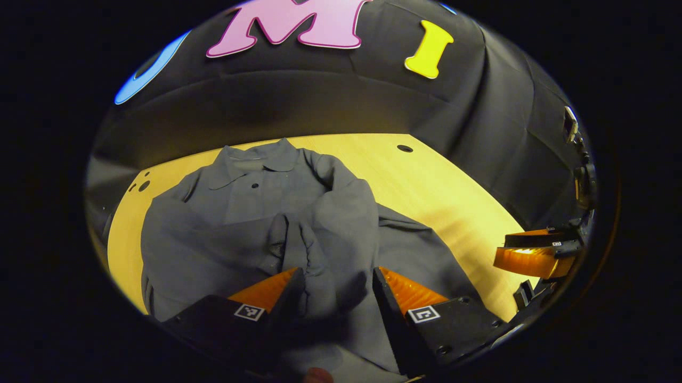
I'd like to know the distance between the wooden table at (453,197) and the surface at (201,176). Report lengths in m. ~0.591 m
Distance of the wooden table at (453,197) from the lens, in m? ~0.332 m
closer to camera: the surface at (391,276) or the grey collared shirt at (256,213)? the surface at (391,276)
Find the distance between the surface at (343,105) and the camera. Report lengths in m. ~0.415 m
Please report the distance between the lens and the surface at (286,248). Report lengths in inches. ~7.1 in
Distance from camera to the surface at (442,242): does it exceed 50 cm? no
